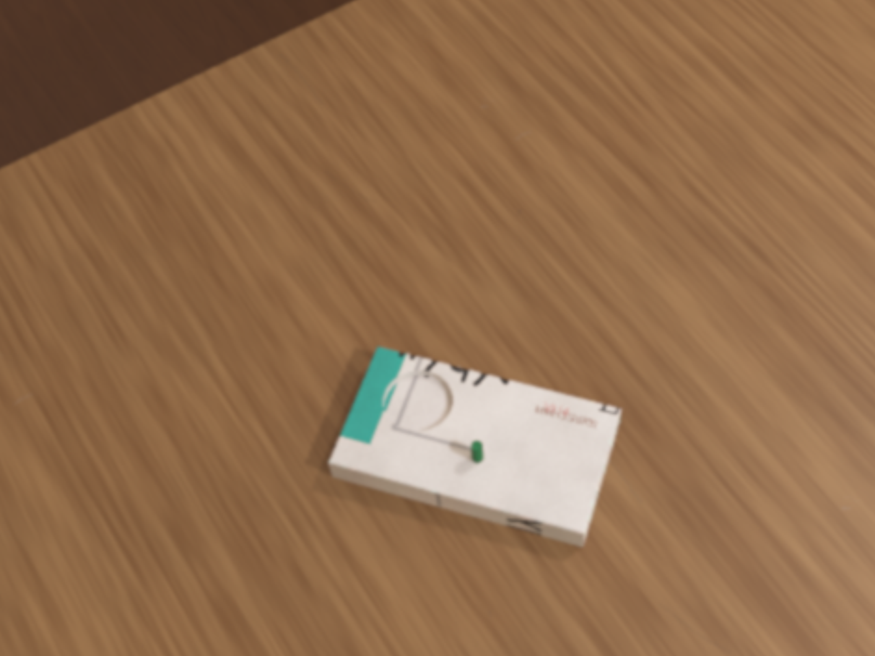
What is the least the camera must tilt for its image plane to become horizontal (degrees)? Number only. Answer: 33
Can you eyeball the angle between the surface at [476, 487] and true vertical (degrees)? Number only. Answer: 90
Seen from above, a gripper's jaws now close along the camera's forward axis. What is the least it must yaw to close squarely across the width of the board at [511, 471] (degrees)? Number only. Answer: 19
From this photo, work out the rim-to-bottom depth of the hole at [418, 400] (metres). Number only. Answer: 0.003
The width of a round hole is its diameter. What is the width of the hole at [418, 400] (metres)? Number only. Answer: 0.025
